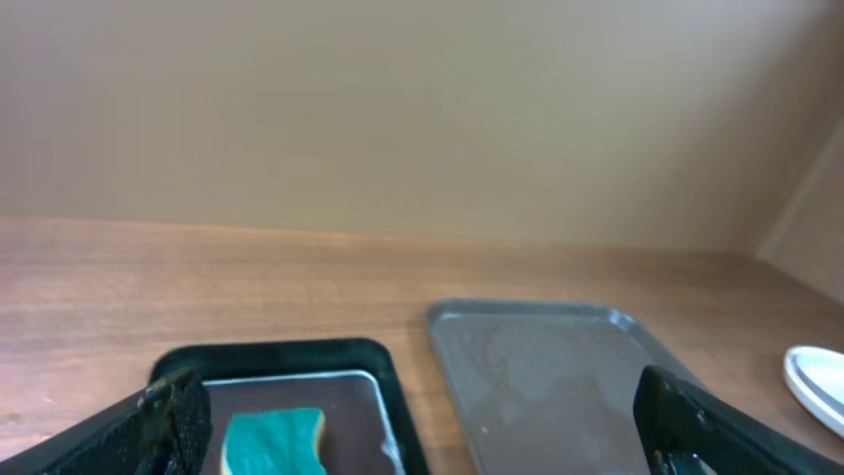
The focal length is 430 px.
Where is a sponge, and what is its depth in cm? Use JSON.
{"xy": [271, 441], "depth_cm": 29.3}
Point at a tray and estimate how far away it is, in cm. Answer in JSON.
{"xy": [543, 360], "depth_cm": 47.7}
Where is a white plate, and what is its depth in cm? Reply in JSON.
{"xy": [813, 371], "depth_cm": 52.3}
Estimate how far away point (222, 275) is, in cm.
50.7
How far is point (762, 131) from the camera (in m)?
0.779
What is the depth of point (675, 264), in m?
0.810
